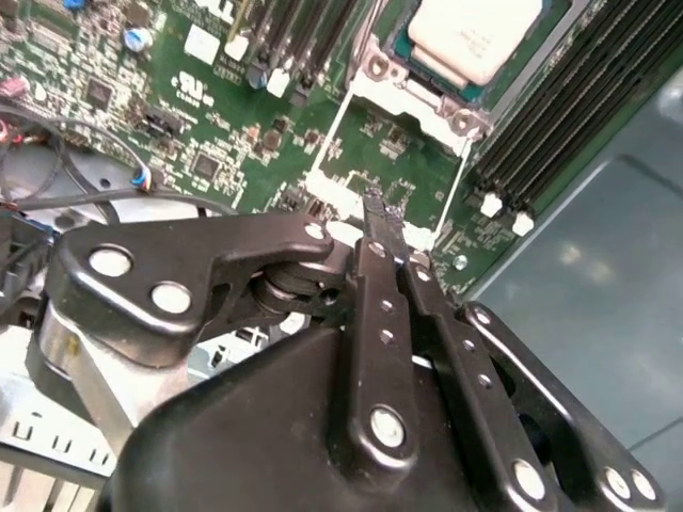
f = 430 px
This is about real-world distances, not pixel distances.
Prompt: Between the spot at <110, 400> and the spot at <25, 272>, how far is it? No need to be exact.
Response: Looks like 0.14 metres.

Prompt: How far does the spot at <25, 272> lie from the point of view of this shot? No need to be exact.
Response: It's about 0.17 metres away.

Prompt: Which would the camera see as farther away: the spot at <110, 400> or the spot at <140, 184>?
Response: My answer is the spot at <140, 184>.

Prompt: Is the camera more than 0.09 metres away from the spot at <519, 258>? True or false?
Response: True

